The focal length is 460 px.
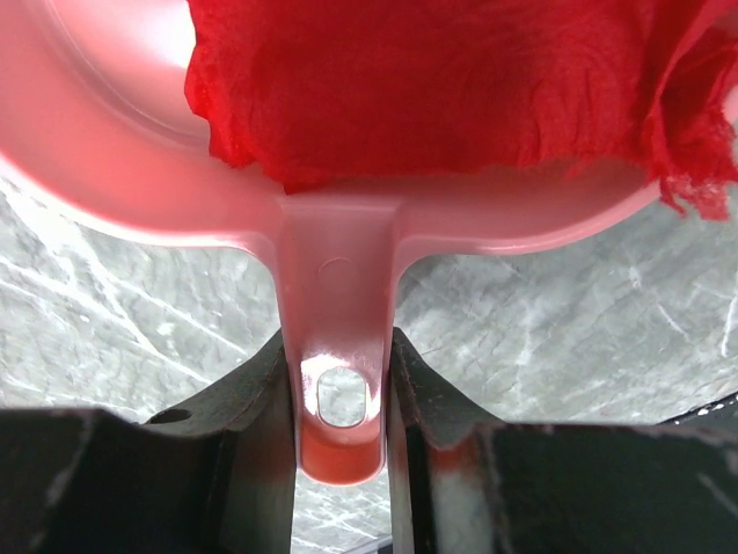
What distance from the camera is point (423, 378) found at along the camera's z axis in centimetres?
9.7

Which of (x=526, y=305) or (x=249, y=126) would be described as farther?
(x=526, y=305)

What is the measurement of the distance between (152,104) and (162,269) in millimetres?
59

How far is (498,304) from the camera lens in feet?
0.508

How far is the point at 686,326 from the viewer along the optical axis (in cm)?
16.1

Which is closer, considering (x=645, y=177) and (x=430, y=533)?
(x=430, y=533)

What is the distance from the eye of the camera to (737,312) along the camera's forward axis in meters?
0.155

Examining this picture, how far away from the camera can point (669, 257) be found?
138mm

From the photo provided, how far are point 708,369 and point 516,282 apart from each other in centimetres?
10.1

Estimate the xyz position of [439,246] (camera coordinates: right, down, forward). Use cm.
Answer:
(1.6, -0.7, 10.0)

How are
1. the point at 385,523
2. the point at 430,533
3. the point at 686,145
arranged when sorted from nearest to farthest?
the point at 430,533 → the point at 686,145 → the point at 385,523

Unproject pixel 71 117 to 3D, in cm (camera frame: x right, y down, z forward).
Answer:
(-6.2, -3.3, 9.4)

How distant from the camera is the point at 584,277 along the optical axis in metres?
0.145

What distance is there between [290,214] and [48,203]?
4.7 cm

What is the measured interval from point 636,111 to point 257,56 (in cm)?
7.7

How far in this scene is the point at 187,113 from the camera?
103 millimetres

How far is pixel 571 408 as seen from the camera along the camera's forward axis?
205mm

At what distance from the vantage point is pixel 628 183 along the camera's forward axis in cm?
9.2

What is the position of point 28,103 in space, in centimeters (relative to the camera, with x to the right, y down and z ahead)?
(-6.6, -3.4, 8.7)

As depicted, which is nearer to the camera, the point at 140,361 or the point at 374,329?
the point at 374,329

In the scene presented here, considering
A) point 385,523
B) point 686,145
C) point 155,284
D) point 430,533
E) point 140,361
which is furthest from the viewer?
point 385,523

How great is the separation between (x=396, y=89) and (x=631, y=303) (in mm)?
113

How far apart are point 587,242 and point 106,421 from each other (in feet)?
0.431
